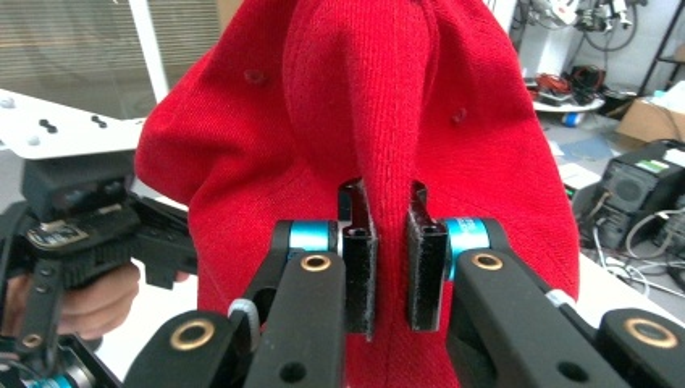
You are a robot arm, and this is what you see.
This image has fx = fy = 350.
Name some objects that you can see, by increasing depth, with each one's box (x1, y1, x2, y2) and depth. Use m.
1. black electronic box: [586, 141, 685, 249]; 1.271 m
2. cardboard box: [617, 99, 685, 142]; 2.039 m

